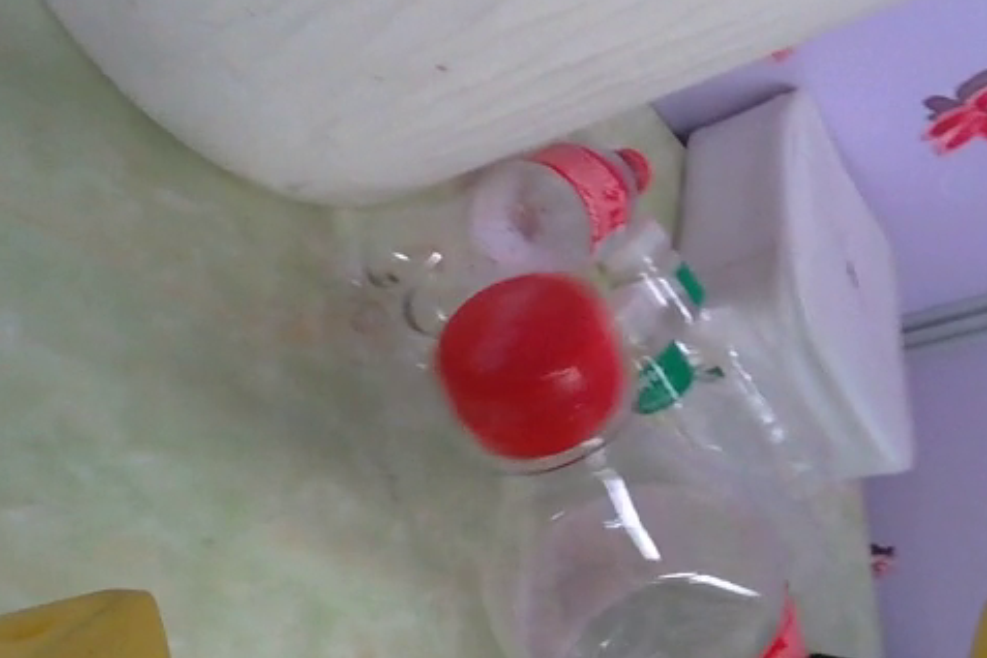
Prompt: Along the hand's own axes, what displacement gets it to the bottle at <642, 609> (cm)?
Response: Go 1.5 centimeters to the right, 5.3 centimeters down and 4.4 centimeters forward.

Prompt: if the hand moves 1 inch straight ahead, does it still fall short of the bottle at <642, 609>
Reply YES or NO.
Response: YES

